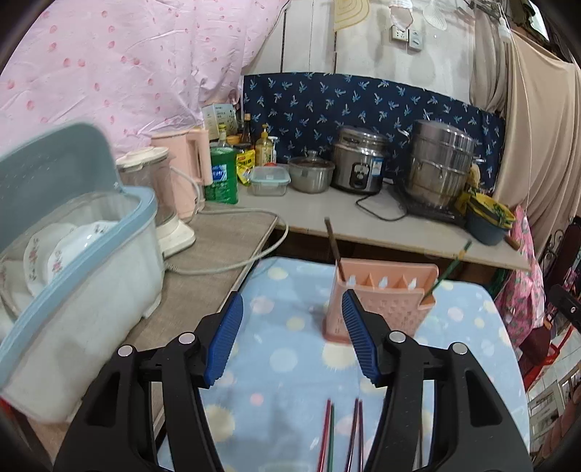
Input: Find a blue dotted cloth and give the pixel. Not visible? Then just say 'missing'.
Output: (283,363)
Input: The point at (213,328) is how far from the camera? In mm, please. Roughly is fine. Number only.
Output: 82
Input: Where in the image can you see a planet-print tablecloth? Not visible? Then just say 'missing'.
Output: missing
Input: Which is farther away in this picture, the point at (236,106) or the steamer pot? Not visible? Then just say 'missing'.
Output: point at (236,106)
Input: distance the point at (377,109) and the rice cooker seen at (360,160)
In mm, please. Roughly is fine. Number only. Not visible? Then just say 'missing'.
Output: 367
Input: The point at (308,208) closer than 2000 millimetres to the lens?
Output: yes
